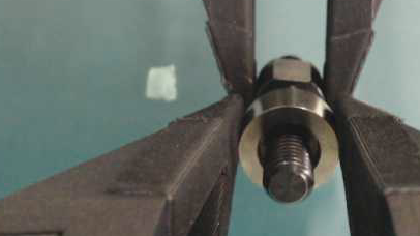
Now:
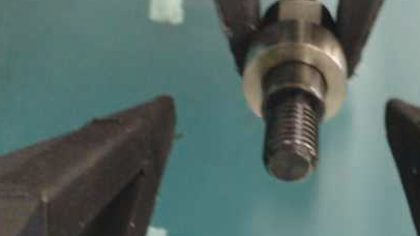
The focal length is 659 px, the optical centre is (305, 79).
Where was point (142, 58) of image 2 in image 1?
[138, 133]
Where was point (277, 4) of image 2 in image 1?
[271, 64]
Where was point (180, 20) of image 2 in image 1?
[174, 97]
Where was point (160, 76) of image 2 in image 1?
hidden
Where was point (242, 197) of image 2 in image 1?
out of view
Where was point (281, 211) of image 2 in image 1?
out of view
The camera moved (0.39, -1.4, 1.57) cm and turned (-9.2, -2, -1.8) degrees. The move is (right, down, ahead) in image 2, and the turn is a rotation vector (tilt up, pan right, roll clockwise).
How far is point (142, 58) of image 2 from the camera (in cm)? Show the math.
Match in image 1: (138, 133)
Lens distortion: small
Without the rotation = (138, 133) rotated by (9.2, 2, 1.8) degrees = (162, 22)
Parallax in y = 22 - 58 = -36 px
Pixels from centre = 22 - 79 = -57 px
Depth = (focal length * move down - pixels from centre * move ahead) / parallax = (659 * (-1.4) - (-57) * 1.57) / (-36) = (-922.6 - (-89.49)) / (-36) = -833.11 / (-36) = 23.1 cm
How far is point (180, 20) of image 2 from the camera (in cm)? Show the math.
Match in image 1: (174, 97)
Lens distortion: small
Without the rotation = (174, 97) rotated by (9.2, 2, 1.8) degrees = (198, -13)
Parallax in y = -13 - 20 = -33 px
Pixels from centre = -13 - 79 = -92 px
Depth = (focal length * move down - pixels from centre * move ahead) / parallax = (659 * (-1.4) - (-92) * 1.57) / (-33) = (-922.6 - (-144.44)) / (-33) = -778.16 / (-33) = 23.6 cm
